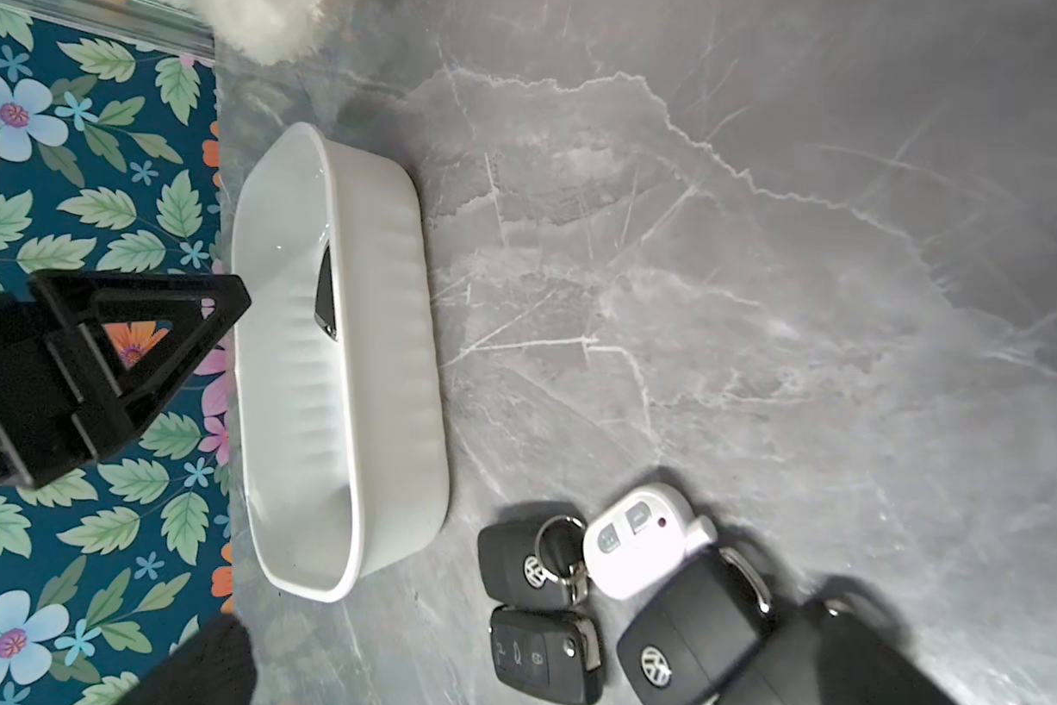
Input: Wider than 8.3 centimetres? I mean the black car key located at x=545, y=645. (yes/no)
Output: no
